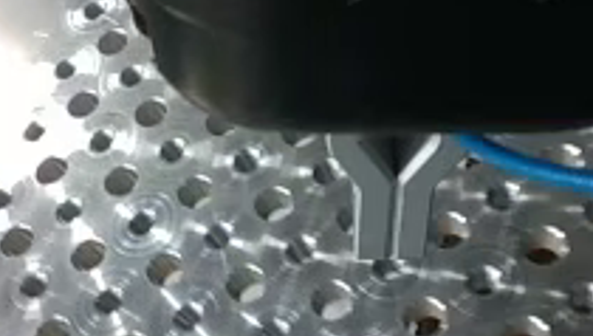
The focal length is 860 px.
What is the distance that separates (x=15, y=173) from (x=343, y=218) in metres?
0.09

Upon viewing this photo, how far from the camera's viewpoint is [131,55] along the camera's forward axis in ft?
0.75

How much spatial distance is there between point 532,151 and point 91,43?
12.1cm

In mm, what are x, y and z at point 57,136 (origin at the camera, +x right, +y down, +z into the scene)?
(-61, -8, 221)

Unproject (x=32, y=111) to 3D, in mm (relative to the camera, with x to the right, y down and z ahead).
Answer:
(-69, -15, 227)

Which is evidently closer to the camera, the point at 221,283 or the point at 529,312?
the point at 529,312

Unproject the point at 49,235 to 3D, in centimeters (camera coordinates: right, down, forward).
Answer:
(-5.9, 1.6, 20.8)

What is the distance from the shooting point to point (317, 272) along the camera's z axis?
185 mm

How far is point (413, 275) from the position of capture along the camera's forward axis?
0.18m

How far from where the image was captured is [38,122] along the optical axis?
0.23m

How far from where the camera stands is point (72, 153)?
8.56 inches

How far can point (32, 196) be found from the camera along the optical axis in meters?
0.21

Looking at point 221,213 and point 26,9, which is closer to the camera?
point 221,213

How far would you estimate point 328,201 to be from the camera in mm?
193

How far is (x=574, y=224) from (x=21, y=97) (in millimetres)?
145

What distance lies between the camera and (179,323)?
0.619 ft

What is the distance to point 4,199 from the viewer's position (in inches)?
8.49

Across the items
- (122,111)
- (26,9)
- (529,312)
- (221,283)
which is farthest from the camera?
(26,9)

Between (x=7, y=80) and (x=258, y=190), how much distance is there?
0.08 meters

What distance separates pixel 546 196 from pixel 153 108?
100mm

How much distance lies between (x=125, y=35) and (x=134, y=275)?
7.1 cm

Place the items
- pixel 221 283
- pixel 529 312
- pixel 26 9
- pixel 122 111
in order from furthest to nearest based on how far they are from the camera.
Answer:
pixel 26 9
pixel 122 111
pixel 221 283
pixel 529 312
